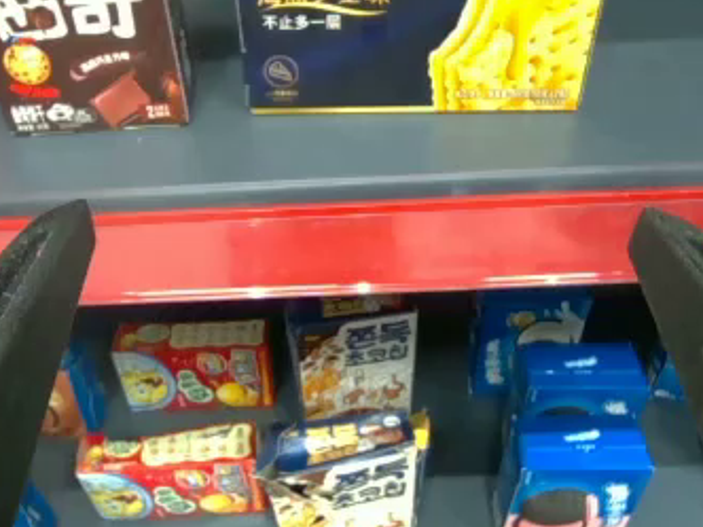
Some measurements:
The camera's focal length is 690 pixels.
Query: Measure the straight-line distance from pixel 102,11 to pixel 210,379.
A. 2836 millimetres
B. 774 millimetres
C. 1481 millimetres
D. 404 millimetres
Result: D. 404 millimetres
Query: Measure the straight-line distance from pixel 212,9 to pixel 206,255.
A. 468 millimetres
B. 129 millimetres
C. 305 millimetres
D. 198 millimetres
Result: D. 198 millimetres
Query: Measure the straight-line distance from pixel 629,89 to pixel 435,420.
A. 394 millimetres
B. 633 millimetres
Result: A. 394 millimetres
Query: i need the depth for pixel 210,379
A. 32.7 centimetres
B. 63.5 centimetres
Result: B. 63.5 centimetres
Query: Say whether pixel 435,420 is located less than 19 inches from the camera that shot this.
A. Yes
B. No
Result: B. No
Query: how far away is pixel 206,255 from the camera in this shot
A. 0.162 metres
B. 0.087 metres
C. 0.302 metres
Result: C. 0.302 metres
